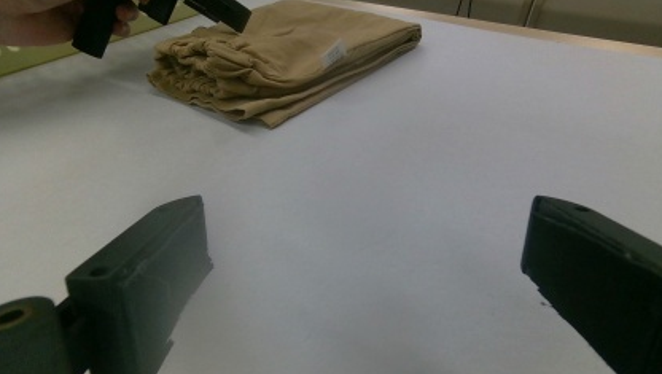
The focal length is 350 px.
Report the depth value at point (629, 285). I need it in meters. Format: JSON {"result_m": 0.066}
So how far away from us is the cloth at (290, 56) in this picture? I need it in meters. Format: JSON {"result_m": 0.285}
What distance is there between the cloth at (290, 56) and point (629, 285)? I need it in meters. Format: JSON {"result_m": 0.269}
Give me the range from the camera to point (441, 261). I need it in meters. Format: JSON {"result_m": 0.162}
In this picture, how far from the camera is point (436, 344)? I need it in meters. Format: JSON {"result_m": 0.135}
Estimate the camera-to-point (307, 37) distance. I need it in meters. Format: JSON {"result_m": 0.312}
